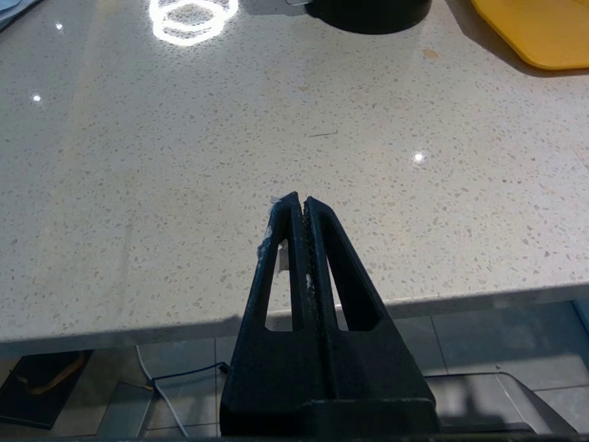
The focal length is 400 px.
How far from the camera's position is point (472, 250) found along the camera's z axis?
0.291 metres

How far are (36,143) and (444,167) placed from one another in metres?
0.343

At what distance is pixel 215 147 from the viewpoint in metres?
0.330

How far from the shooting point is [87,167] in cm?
31.3

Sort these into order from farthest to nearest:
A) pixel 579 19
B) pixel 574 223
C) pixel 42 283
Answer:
pixel 579 19
pixel 574 223
pixel 42 283

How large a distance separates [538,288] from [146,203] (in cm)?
28.7

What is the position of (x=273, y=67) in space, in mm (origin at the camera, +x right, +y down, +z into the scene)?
(-21, -150, 388)

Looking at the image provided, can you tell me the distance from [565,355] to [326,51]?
45.39 inches

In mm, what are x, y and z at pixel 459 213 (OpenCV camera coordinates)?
(123, -5, 307)

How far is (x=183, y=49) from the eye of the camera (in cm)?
39.7

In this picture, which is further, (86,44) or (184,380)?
(184,380)

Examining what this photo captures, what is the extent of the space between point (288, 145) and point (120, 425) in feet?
3.019

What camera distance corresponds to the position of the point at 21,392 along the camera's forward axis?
79.5cm

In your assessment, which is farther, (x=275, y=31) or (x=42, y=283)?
(x=275, y=31)

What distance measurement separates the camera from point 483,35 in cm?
42.6

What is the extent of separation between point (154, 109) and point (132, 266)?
0.509 feet

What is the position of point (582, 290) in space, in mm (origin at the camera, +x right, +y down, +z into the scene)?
(201, 49, 289)

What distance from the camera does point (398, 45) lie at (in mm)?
413

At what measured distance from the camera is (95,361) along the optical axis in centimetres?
103.1

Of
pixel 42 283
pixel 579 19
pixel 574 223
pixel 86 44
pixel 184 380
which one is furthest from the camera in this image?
pixel 184 380

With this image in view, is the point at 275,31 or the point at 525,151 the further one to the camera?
the point at 275,31

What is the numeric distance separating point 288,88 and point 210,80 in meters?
0.076

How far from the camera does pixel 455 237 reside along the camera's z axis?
0.296 metres
